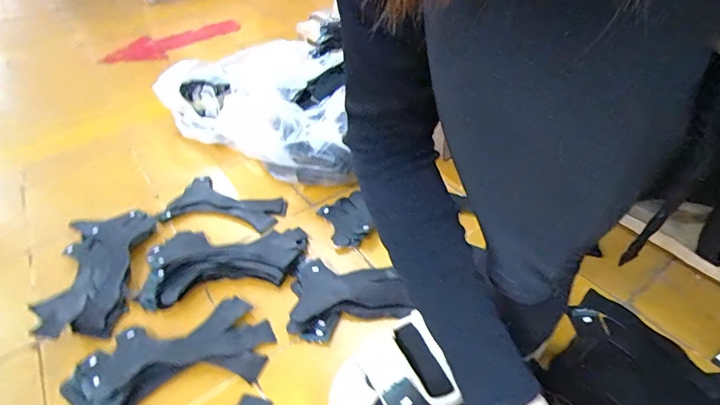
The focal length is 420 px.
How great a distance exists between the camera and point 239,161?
82.8 centimetres

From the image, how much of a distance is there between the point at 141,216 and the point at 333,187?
311 millimetres

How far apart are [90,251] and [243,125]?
0.333 meters

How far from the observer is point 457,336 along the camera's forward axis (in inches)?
13.29

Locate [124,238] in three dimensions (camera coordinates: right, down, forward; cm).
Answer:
(-35.4, 5.4, 63.4)

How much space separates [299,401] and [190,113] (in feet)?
2.061

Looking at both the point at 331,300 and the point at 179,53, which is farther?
the point at 179,53

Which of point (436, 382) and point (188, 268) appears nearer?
point (436, 382)

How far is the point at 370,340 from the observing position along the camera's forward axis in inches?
17.60

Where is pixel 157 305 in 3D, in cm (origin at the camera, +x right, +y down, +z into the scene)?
(-26.0, 13.2, 54.4)

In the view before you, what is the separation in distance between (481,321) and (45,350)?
0.496 m

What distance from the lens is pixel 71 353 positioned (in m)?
0.500

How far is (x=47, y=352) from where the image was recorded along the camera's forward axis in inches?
19.43

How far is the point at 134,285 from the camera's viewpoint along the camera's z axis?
0.569 m

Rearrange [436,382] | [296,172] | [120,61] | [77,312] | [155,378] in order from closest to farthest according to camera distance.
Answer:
[436,382] < [155,378] < [77,312] < [296,172] < [120,61]

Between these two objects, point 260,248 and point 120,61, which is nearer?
point 260,248

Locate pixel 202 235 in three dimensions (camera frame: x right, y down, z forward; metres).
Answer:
(-0.239, 0.050, 0.639)

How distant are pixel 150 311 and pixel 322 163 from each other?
1.030 ft

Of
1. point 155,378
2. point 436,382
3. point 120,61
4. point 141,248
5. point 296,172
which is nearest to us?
point 436,382

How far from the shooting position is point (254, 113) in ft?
2.710

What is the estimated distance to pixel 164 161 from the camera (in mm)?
874

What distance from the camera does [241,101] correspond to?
0.817 metres

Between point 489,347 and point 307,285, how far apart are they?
0.893ft
